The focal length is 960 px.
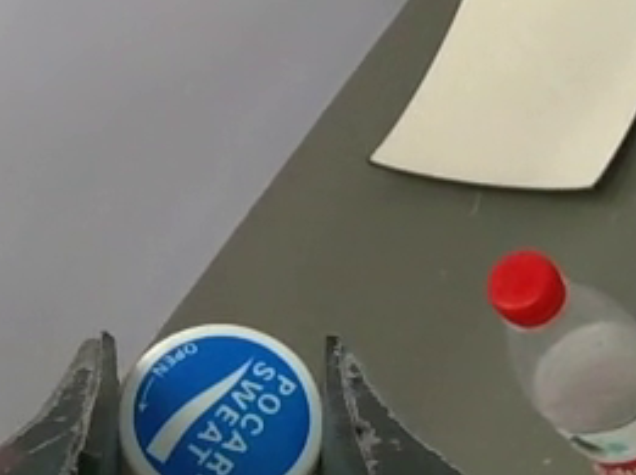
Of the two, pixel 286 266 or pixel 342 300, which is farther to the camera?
pixel 286 266

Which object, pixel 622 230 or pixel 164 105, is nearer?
pixel 622 230

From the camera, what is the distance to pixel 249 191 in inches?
38.66

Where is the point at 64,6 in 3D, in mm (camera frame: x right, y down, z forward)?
(-217, -198, 803)

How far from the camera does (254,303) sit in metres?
0.85

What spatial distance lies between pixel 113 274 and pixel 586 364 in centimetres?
55.9

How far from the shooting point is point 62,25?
80.6cm

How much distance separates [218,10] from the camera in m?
0.90

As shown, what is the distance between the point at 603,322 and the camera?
1.472 ft

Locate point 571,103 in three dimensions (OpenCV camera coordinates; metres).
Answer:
(0.197, -0.105, 0.761)

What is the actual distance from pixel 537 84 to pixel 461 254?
16.0 cm

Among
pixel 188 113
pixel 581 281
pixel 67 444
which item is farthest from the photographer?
pixel 188 113

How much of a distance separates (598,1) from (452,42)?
13.3 cm

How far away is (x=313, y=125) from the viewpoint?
949mm

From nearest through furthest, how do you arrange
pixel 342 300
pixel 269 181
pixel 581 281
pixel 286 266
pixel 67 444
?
pixel 67 444 < pixel 581 281 < pixel 342 300 < pixel 286 266 < pixel 269 181

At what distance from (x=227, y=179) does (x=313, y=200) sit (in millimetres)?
119

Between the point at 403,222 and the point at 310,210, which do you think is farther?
the point at 310,210

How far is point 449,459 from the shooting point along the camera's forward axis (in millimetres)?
660

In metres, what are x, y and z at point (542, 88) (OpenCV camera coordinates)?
(0.181, -0.121, 0.788)

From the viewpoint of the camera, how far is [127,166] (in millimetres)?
884

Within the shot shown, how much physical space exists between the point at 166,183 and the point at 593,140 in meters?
0.40

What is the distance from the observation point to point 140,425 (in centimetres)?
10.8

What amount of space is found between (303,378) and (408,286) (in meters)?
0.64
